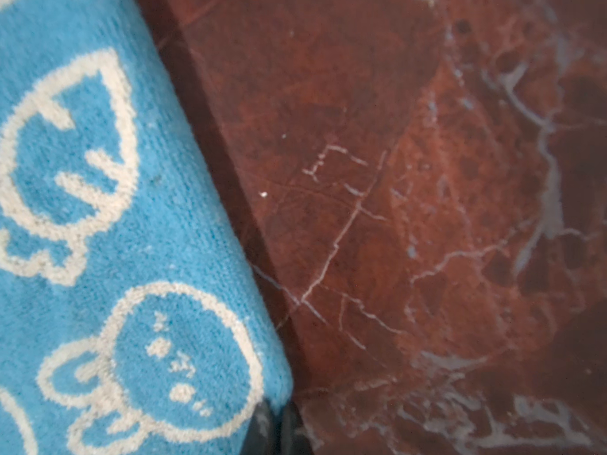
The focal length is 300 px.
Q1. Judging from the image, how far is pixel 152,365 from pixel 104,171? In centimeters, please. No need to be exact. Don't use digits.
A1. five centimetres

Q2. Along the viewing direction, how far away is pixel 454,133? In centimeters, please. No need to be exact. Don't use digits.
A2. nine centimetres

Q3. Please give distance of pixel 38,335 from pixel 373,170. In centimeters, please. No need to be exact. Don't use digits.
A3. eleven centimetres

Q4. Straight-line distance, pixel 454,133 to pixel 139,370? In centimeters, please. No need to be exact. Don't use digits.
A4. eleven centimetres

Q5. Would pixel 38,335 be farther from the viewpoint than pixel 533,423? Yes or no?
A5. no

